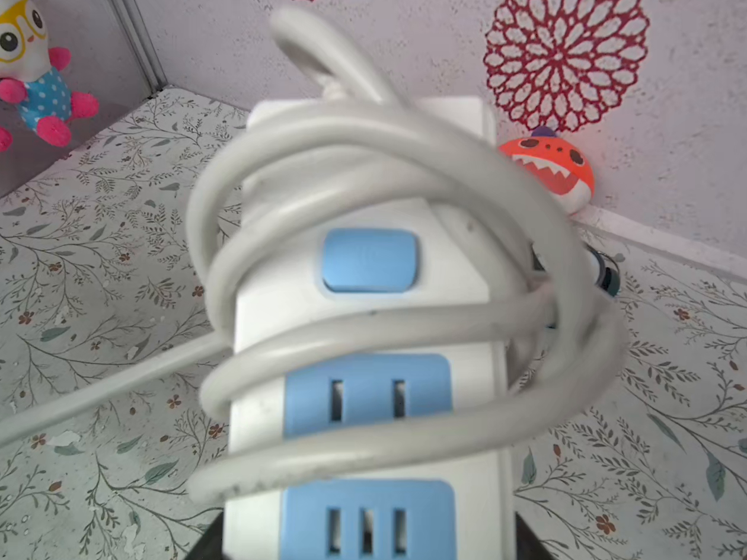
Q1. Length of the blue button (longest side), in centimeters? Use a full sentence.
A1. A ruler laid along the blue button would read about 1.9 centimetres.

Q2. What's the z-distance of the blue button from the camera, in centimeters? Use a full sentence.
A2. The blue button has a depth from the camera of 8.1 centimetres.

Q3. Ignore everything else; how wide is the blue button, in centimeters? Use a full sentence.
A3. In reality, the blue button is 1.2 centimetres wide.

